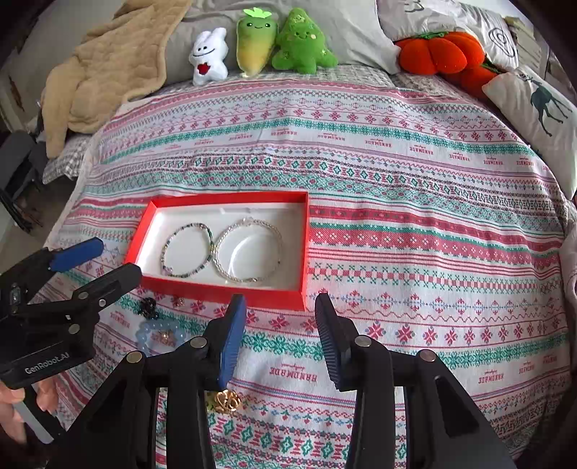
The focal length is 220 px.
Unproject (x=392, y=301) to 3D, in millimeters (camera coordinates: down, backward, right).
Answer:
(54, -182, 101)

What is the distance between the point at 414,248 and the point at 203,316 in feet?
0.731

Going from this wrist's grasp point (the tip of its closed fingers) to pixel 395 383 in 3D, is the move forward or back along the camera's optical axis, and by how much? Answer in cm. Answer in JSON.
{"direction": "back", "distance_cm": 6.8}

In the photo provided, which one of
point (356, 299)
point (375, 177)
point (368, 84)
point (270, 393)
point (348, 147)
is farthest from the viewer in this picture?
point (368, 84)

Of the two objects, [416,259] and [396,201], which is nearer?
[416,259]

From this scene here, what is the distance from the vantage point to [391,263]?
0.658 ft

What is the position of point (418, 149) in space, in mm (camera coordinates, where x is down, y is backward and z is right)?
(-142, -265, 204)

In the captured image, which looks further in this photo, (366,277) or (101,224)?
(101,224)

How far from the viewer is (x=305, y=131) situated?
0.301 m

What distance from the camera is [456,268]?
7.19 inches

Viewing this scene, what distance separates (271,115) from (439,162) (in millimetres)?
277

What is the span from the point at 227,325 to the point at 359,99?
0.390 m

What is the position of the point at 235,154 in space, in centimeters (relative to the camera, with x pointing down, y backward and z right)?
(-12.5, -29.2, -6.6)

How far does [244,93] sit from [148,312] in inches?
15.79

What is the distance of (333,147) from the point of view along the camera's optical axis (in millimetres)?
286

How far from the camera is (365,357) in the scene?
0.067m

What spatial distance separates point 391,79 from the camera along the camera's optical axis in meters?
0.478

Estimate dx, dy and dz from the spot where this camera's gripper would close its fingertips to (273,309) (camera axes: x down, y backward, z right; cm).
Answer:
(2.5, -7.2, -0.9)

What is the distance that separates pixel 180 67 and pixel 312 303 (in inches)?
31.47

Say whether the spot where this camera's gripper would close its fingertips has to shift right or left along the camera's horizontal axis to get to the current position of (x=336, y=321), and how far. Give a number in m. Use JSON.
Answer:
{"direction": "right", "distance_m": 0.022}

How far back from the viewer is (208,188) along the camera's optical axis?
27.7 centimetres

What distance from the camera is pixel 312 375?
0.530ft

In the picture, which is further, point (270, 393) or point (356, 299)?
point (356, 299)

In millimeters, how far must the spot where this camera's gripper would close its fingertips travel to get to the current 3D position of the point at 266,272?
58

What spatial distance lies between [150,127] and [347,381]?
55.6 cm

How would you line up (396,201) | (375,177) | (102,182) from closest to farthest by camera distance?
1. (396,201)
2. (375,177)
3. (102,182)

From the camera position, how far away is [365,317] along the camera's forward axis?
0.177 m
